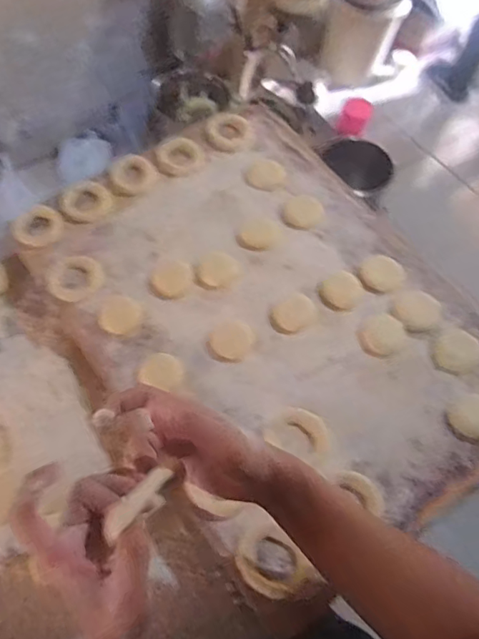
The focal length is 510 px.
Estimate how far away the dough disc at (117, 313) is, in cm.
61.9
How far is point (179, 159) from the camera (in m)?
0.729
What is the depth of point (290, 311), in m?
0.614
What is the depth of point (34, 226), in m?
0.671
